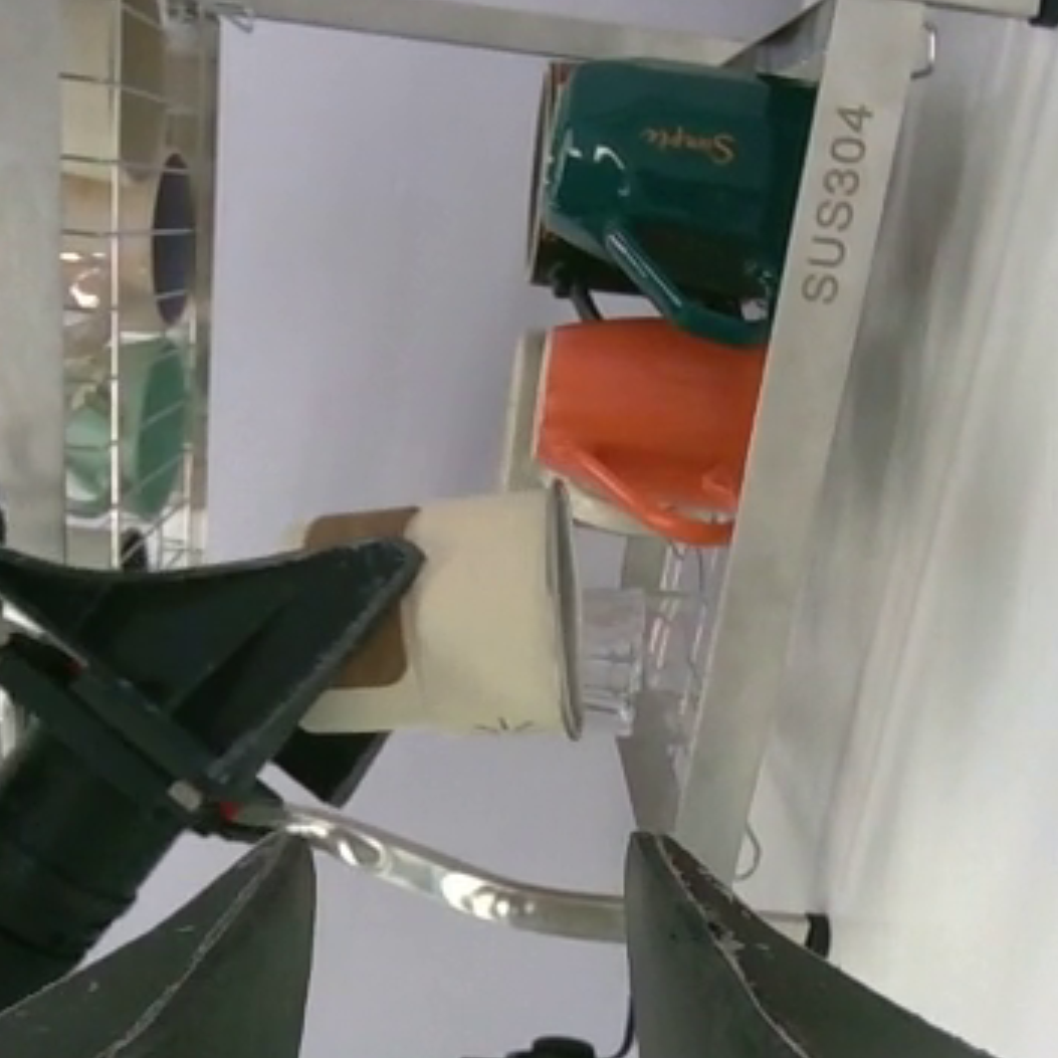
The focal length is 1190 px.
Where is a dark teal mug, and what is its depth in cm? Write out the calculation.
Location: (673, 161)
Endpoints: (646, 295), (692, 68)
Span in the image = sqrt((692 - 646)**2 + (295 - 68)**2) = 232 px
Real span ~ 8.7 cm
Distance = focal length * real span / span in the image = 1190 * 8.7 / 232 = 44.6 cm
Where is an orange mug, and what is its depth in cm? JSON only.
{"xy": [649, 408], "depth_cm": 48.3}
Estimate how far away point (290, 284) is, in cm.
81.1
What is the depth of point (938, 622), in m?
0.44
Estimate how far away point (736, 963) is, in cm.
9.8
